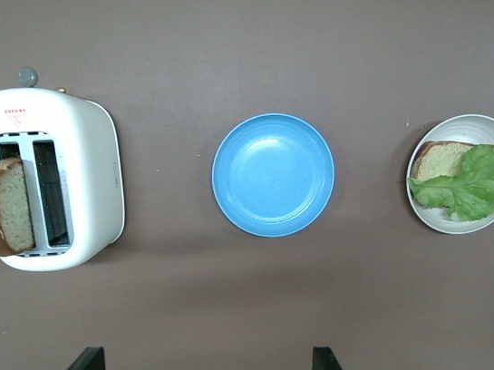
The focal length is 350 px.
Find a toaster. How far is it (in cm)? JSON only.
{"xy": [61, 133], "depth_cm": 41.0}
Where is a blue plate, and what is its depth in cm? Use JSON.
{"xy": [272, 174], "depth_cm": 58.4}
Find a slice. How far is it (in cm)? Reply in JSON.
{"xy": [3, 206], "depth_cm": 37.3}
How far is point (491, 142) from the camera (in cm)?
59.4
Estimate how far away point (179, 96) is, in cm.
56.0
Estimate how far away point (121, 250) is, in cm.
60.5
